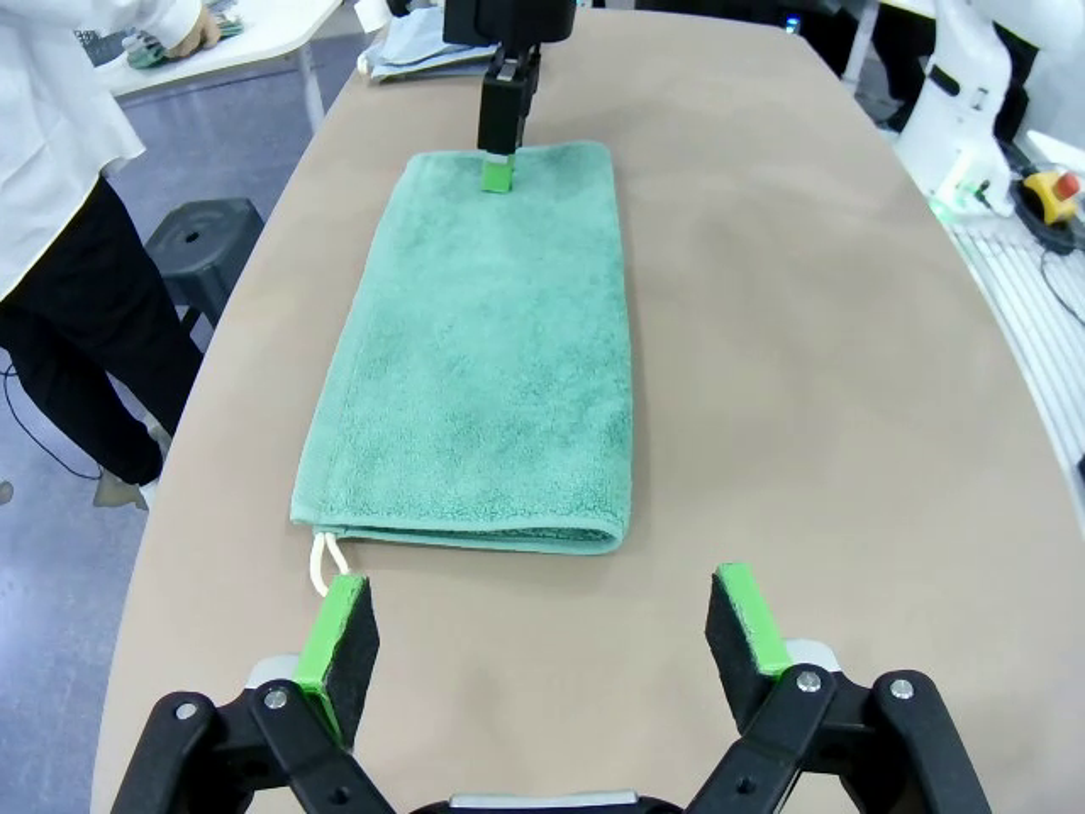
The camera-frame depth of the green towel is 36.7 centimetres.
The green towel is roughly 18.2 centimetres across.
